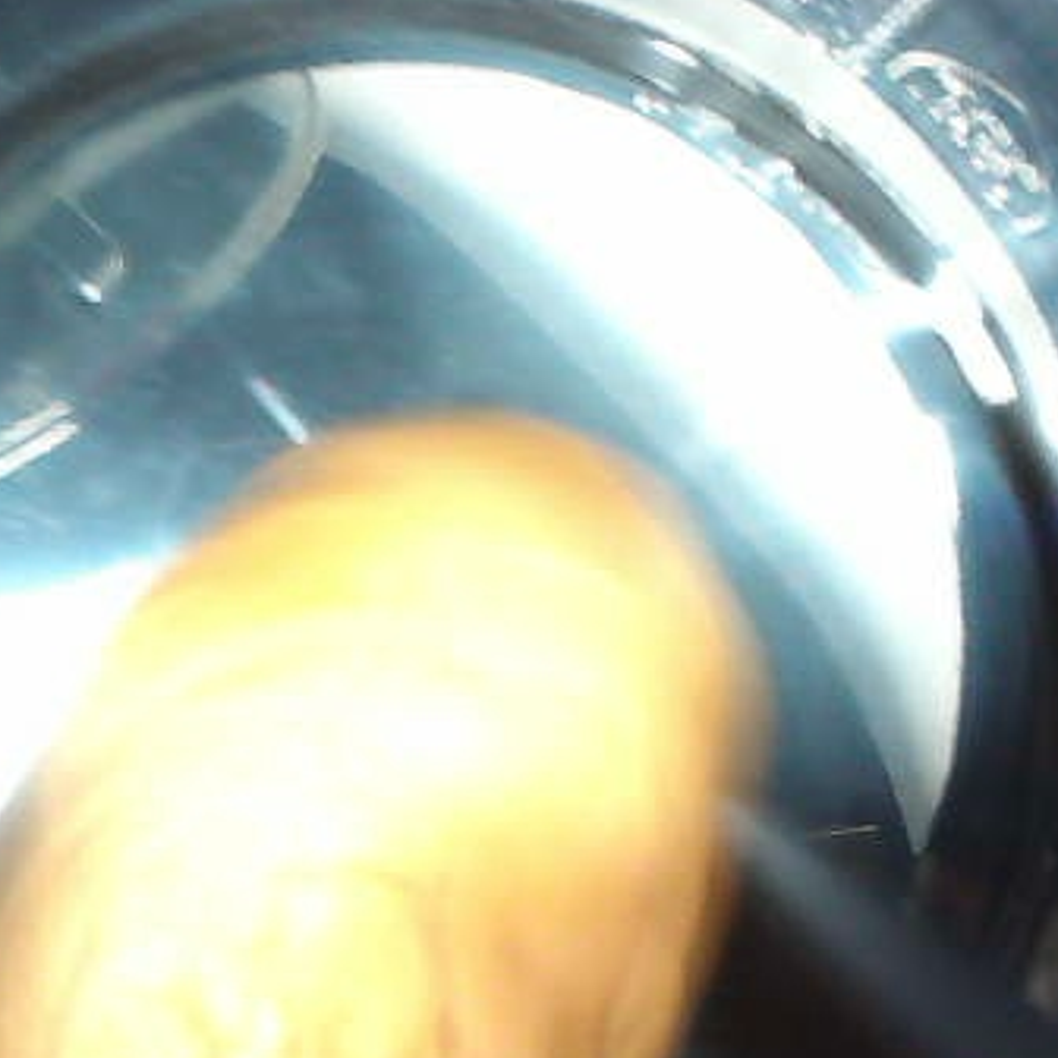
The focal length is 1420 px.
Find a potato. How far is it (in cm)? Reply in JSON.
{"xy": [335, 842], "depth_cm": 7.9}
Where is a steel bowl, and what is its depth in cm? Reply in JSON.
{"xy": [618, 212], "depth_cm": 14.8}
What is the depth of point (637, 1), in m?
0.130
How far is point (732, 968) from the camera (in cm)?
11.6
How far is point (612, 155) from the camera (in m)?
0.144
